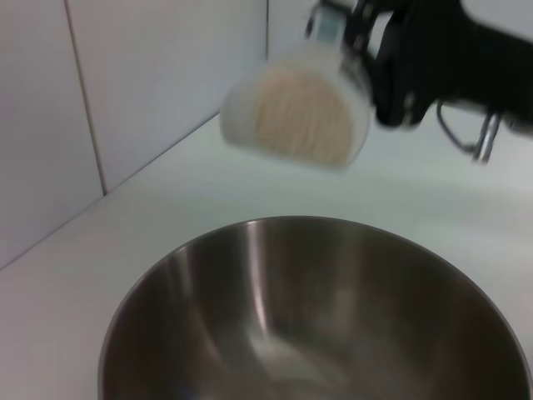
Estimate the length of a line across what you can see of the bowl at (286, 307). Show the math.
Physical size ≈ 21.6 cm
Opposite edges: (118, 308), (495, 308)
Size in the image = 495 - 118 = 377 px
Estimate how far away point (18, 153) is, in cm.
42.9
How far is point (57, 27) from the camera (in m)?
0.428
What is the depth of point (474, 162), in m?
0.588
